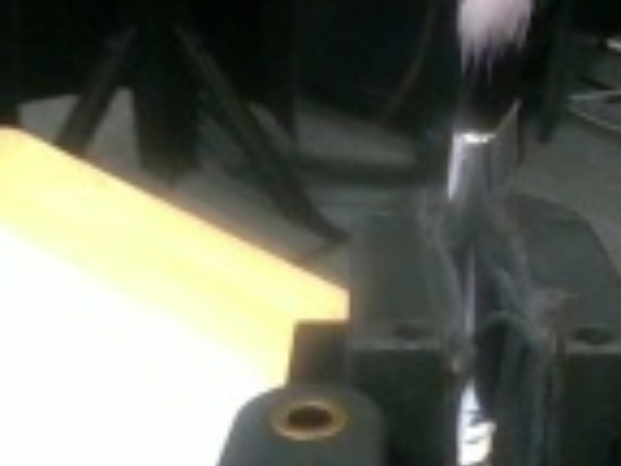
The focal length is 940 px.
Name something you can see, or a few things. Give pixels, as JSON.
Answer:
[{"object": "brush", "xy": [485, 92]}]

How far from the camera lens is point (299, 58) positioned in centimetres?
162.9

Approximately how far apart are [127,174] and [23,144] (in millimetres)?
1044

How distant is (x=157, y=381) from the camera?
433mm

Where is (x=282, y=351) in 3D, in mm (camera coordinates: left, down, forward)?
(13, 60, 476)

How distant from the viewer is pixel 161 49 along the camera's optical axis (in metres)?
1.558

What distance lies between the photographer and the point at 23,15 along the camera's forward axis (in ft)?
4.585

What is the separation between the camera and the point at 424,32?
153.8 centimetres

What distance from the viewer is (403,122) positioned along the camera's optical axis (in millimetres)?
1644

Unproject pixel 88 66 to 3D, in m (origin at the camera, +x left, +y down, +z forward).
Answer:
(0.357, -0.270, 1.551)

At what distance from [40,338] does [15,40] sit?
104.2 cm

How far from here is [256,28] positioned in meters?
1.523

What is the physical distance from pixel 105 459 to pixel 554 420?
13.62 inches

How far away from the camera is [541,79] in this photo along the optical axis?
1654 millimetres
